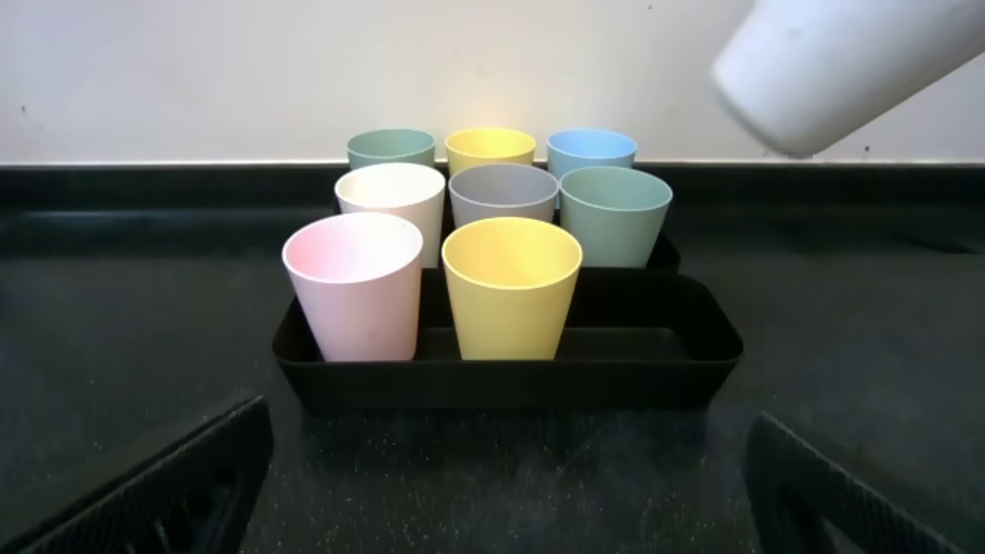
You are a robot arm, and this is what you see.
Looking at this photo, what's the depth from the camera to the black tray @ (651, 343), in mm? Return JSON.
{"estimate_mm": 338}
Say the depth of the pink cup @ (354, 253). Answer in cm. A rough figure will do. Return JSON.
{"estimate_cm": 31}
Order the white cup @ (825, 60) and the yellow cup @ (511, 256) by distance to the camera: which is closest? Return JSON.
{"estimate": "white cup"}
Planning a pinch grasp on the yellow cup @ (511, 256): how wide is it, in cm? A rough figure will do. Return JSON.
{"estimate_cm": 6}
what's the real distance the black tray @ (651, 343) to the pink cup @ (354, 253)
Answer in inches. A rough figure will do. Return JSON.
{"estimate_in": 8}
